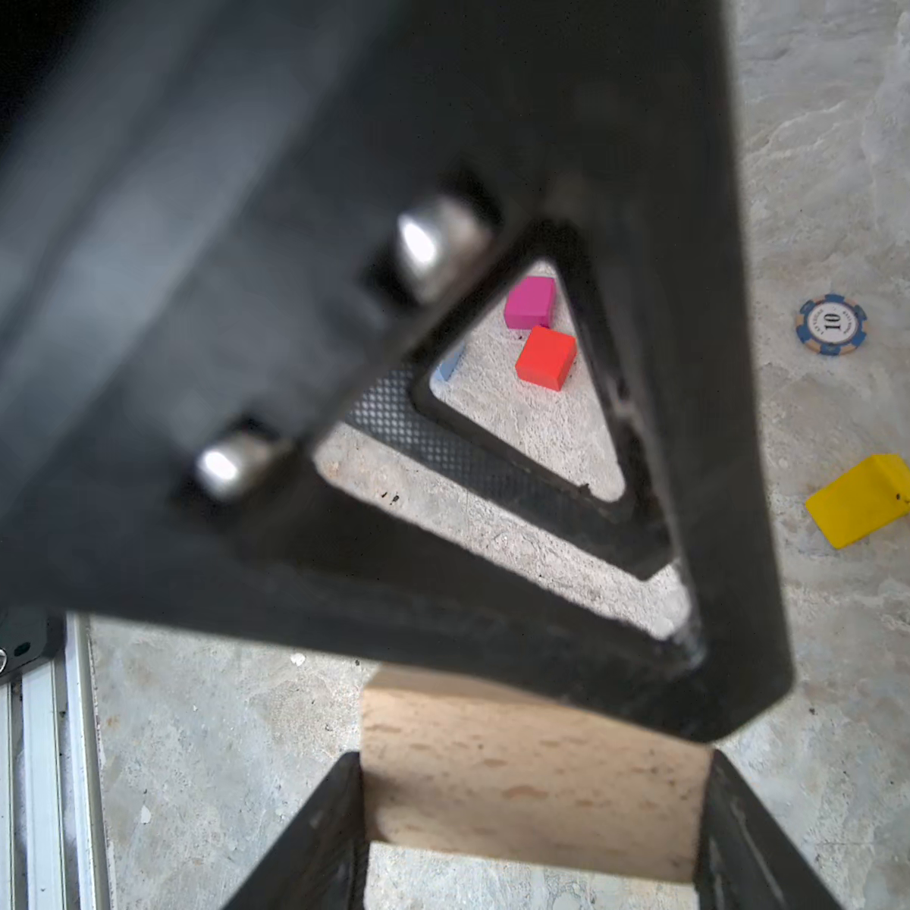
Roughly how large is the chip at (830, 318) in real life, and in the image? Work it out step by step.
True span: about 4.0 cm
Edges: (829, 356), (831, 293)
Span in the image = sqrt((831 - 829)^2 + (356 - 293)^2) = 63 px
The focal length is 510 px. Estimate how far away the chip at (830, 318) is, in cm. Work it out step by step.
Depth = focal length * true span / span in the image = 510 * 4.0 / 63 = 32.4 cm
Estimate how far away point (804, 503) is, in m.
0.281
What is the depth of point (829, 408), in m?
0.298
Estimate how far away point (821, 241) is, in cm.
33.6
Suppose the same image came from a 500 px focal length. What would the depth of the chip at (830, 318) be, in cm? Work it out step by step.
Depth = focal length * true span / span in the image = 500 * 4.0 / 63 = 31.7 cm
